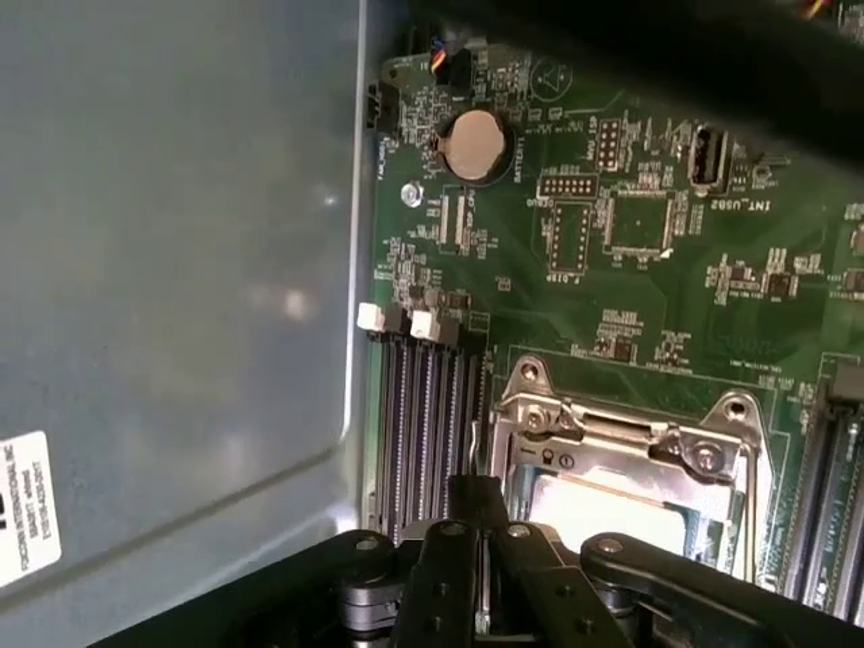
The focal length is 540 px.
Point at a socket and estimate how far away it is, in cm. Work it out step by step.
Pixel: (614, 466)
Edge pixels: (491, 442), (769, 489)
Span in the image = √((769 − 491)² + (489 − 442)²) = 282 px
Real span ≈ 7.5 cm
Depth = focal length × real span / span in the image = 540 × 7.5 / 282 = 14.4 cm
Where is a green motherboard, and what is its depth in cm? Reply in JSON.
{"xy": [648, 289], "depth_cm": 14.2}
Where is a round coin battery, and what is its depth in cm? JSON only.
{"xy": [475, 143], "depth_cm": 15.6}
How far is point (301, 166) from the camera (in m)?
0.159
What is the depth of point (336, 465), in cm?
19.2
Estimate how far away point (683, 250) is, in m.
0.137
